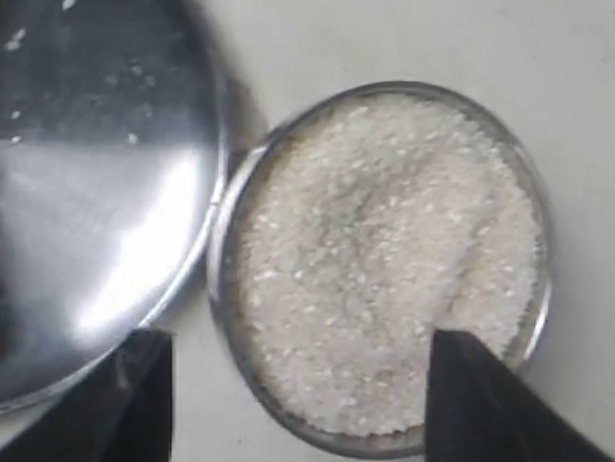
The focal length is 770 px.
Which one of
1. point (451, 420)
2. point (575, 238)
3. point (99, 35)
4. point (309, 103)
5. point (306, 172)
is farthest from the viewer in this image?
point (575, 238)

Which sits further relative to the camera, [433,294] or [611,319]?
[611,319]

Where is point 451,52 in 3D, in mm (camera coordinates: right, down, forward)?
(68, -84, 358)

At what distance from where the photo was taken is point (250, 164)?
0.853 ft

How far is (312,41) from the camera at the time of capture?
333mm

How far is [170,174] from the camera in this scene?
0.308 metres

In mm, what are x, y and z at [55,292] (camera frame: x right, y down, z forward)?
(-97, 24, 301)

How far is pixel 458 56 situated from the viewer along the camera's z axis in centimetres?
35.9

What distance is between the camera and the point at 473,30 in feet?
1.184

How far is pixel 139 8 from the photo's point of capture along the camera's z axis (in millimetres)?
296

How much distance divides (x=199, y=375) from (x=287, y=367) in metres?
0.061

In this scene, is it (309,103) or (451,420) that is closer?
(451,420)

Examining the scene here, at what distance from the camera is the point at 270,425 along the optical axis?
1.112ft

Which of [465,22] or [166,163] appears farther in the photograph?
[465,22]

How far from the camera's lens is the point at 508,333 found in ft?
1.019

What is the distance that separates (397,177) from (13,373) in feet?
0.535

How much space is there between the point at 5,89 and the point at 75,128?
0.095 ft

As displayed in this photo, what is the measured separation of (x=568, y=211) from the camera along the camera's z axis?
0.388 meters

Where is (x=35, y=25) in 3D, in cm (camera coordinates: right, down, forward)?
(-10.3, -7.8, 28.9)

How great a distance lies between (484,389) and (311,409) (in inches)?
7.63

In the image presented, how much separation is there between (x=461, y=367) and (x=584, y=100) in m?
0.318

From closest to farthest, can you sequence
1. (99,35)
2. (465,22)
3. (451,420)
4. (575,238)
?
1. (451,420)
2. (99,35)
3. (465,22)
4. (575,238)

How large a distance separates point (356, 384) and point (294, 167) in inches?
3.35
